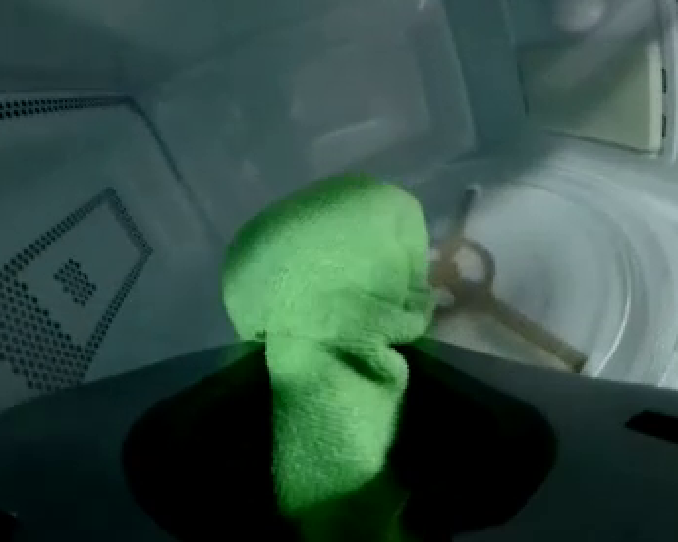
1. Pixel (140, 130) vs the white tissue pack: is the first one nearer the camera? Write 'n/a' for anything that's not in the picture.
n/a
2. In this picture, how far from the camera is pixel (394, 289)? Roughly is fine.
about 9 cm
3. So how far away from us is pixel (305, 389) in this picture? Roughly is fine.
about 9 cm
